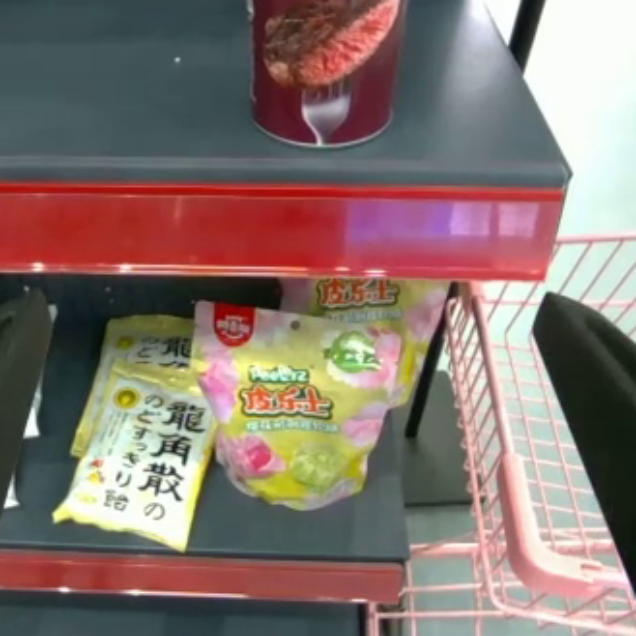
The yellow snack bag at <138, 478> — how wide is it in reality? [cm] 12 cm
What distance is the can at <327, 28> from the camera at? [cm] 24 cm
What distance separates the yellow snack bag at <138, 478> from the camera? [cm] 62 cm
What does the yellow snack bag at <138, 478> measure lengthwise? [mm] 178 mm
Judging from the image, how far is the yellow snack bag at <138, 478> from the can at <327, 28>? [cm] 47 cm
